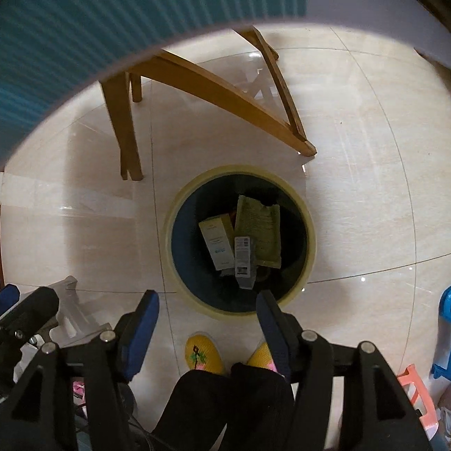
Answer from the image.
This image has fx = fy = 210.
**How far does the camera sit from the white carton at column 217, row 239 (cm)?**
43.6 cm

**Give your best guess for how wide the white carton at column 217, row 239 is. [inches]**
2.2 in

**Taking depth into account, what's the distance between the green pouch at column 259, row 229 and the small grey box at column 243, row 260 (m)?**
0.071 m

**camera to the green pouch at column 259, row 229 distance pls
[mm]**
426 mm

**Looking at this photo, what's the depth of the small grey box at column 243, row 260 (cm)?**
42.1 cm

